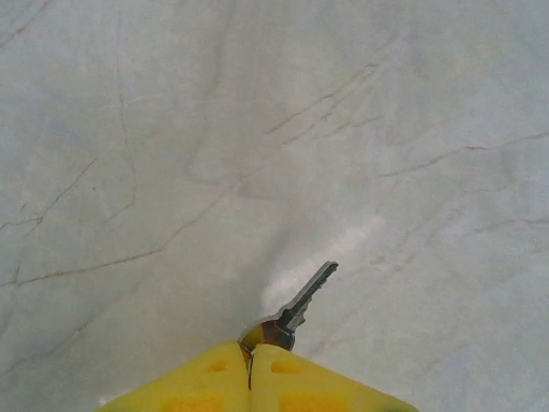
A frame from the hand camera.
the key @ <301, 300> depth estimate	0.107 m
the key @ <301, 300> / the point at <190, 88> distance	0.058 m
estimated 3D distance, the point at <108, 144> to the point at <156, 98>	0.014 m
